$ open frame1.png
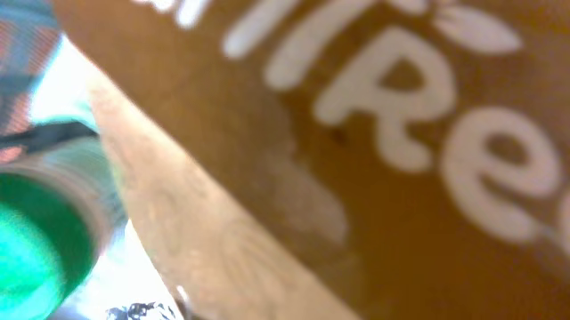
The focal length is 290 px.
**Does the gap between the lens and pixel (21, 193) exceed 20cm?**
nope

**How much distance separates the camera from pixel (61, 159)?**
14.0cm

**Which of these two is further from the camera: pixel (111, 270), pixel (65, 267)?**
pixel (111, 270)

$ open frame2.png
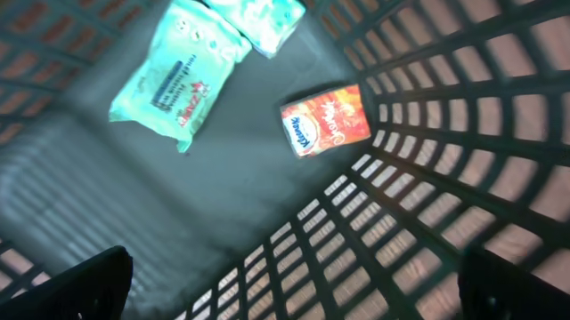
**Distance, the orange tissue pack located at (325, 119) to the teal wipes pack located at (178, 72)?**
13.7cm

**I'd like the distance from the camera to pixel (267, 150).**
29.6cm

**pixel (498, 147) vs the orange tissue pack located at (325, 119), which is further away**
the orange tissue pack located at (325, 119)

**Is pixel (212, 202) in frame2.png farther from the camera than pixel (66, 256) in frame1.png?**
yep

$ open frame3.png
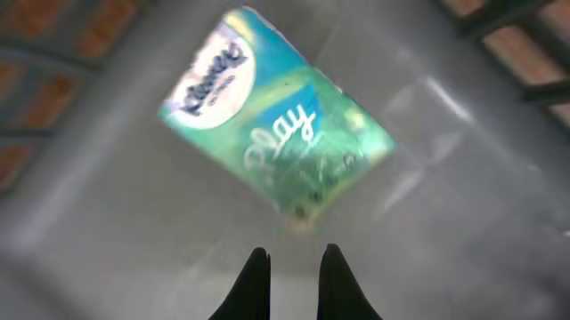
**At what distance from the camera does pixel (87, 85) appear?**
11.3cm

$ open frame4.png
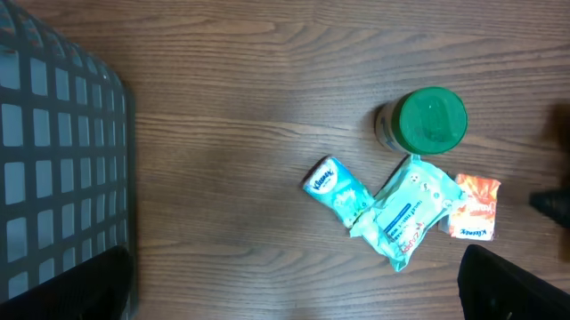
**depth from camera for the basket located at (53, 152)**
21.2cm

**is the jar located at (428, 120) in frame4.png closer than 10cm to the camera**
nope

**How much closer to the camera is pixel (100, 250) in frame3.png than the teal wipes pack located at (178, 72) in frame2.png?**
11.4cm

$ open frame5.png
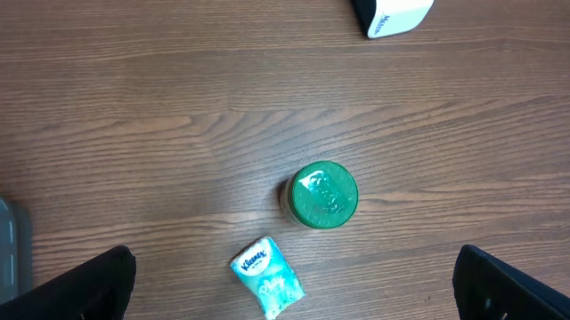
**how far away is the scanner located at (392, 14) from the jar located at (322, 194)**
26.6cm

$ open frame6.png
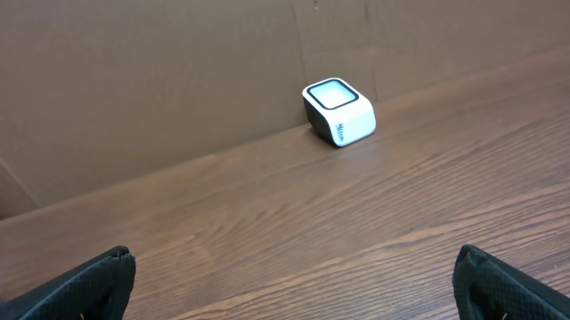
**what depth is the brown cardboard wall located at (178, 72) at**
54.8cm

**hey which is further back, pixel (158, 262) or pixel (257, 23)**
pixel (257, 23)

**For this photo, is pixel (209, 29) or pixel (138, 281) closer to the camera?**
pixel (138, 281)

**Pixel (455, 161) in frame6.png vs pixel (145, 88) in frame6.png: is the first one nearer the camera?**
yep

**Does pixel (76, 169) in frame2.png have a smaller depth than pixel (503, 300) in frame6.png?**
nope

